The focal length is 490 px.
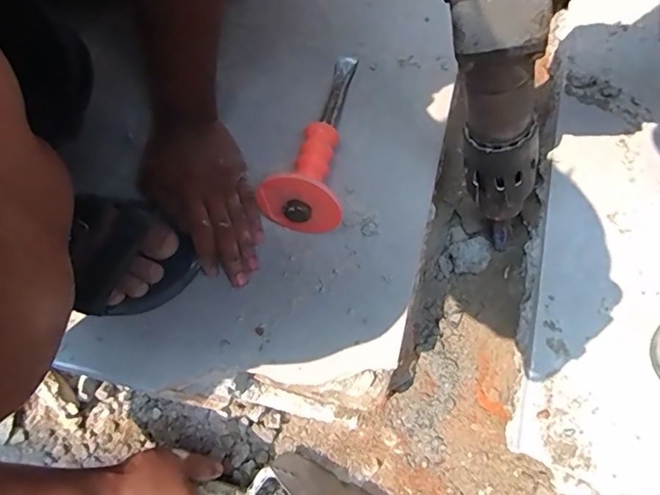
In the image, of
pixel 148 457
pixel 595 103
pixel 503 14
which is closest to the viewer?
pixel 503 14

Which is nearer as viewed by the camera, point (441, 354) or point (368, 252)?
point (368, 252)

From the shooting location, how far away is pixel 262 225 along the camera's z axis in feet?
1.558

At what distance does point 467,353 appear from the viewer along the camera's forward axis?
0.550 m

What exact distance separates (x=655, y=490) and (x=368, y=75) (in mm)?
466

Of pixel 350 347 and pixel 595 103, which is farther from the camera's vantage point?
pixel 595 103

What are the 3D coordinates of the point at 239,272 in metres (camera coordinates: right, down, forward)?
(-0.082, 0.022, 0.447)

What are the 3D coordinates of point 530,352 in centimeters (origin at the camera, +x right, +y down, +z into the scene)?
(17.8, 9.4, 43.8)

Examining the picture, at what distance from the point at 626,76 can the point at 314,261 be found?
394mm

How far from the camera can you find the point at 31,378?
0.154 metres

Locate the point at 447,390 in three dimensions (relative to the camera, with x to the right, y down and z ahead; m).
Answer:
(0.128, 0.157, 0.539)

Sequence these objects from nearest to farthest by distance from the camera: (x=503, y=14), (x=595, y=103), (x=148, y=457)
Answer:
(x=503, y=14) < (x=148, y=457) < (x=595, y=103)

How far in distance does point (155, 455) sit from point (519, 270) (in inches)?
15.86

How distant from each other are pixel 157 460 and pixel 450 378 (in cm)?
30.5

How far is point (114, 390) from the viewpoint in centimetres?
56.3

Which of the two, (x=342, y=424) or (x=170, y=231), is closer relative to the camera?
(x=170, y=231)

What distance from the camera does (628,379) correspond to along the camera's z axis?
42.6 cm

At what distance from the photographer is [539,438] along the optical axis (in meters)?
0.411

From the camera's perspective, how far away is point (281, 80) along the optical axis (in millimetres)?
533

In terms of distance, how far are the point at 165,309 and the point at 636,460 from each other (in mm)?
423

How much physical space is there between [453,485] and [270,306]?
0.304 meters

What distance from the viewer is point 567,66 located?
541 mm

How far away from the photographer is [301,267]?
46.2 cm
